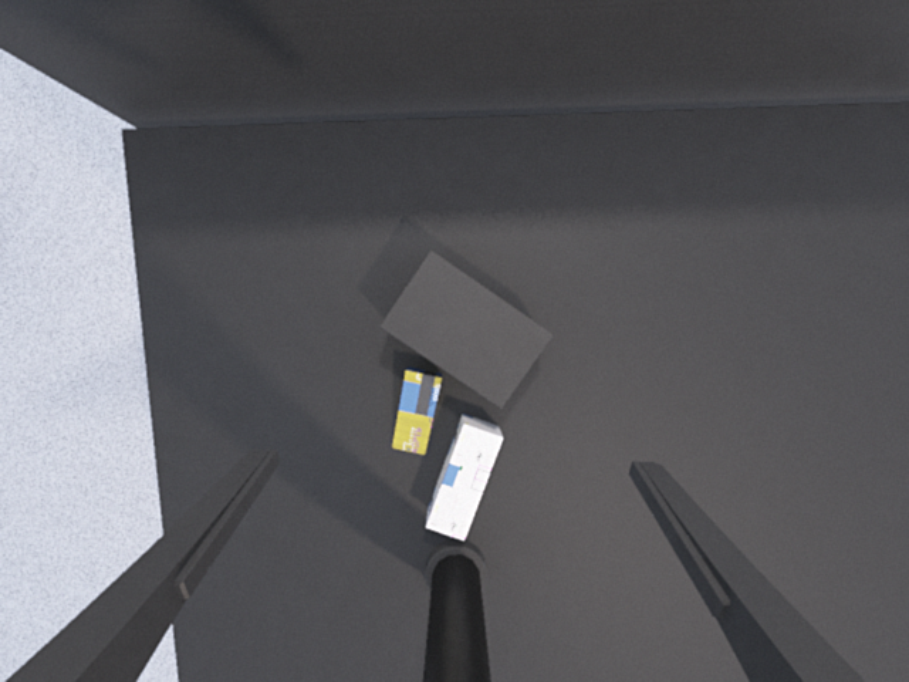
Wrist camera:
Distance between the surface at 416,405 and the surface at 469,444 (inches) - 3.5 inches
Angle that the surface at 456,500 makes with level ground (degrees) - 0°
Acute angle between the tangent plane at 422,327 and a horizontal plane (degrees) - 0°
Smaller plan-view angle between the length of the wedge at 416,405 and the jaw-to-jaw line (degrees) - 79°
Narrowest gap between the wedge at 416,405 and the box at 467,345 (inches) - 0.6 inches
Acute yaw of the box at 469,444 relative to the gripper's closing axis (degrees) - 72°
